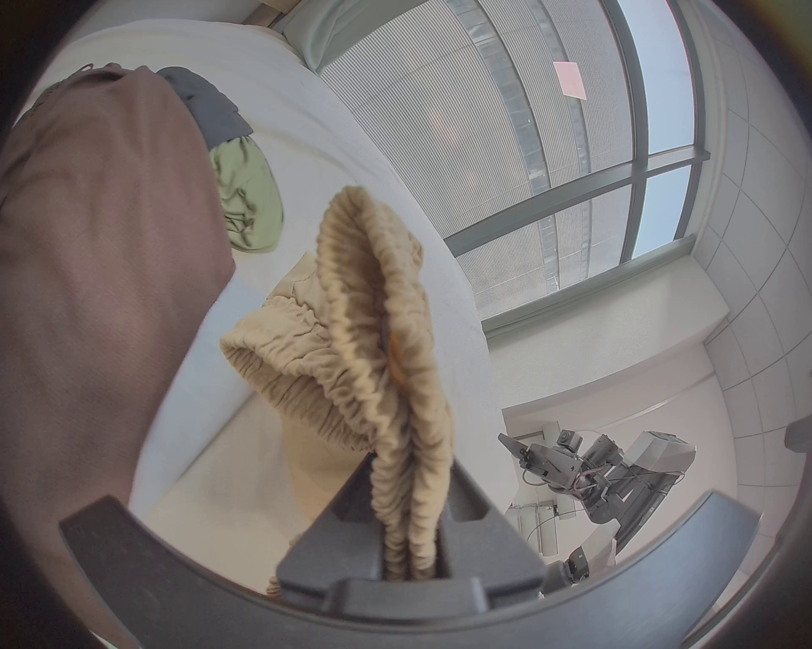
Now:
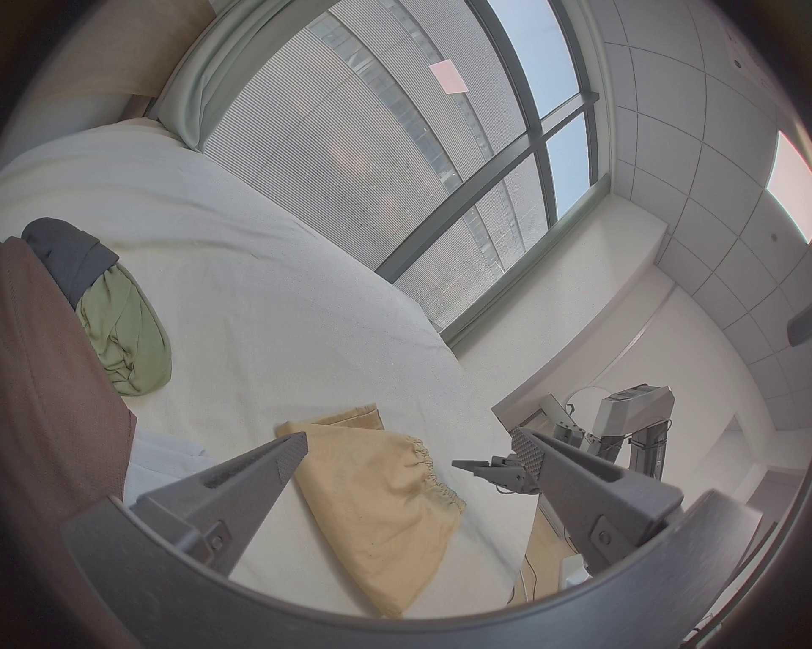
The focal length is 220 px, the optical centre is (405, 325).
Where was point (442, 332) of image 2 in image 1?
[481, 321]
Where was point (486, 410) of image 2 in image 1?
[498, 408]
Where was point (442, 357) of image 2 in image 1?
[478, 342]
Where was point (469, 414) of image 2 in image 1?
[484, 401]
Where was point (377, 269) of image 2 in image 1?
[444, 239]
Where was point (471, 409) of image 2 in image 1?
[487, 398]
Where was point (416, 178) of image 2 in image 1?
[509, 168]
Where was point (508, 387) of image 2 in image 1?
[520, 398]
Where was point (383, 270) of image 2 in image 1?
[448, 243]
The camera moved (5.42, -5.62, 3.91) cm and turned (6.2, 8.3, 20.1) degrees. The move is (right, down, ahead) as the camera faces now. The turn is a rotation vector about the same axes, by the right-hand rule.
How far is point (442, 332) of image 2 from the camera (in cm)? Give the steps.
Match in image 1: (481, 321)
Lens distortion: small
Without the rotation = (481, 321) rotated by (-6.2, -8.3, -20.1) degrees = (446, 325)
Disparity in y = 325 - 332 = -7 px, too small to triangulate
Depth by eye: about 212.7 cm
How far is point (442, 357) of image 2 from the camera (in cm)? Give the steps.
Match in image 1: (478, 342)
Lens distortion: small
Without the rotation = (478, 342) rotated by (-6.2, -8.3, -20.1) degrees = (450, 345)
Disparity in y = 345 - 357 = -12 px
Pixels from centre = 345 - 325 = 20 px
Depth = (focal length * move down - pixels from centre * move ahead) / disparity = (220 * (-5.62) - 20 * 3.91) / (-12) = (-1236.4 - 78.2) / (-12) = -1314.6 / (-12) = 109.5 cm
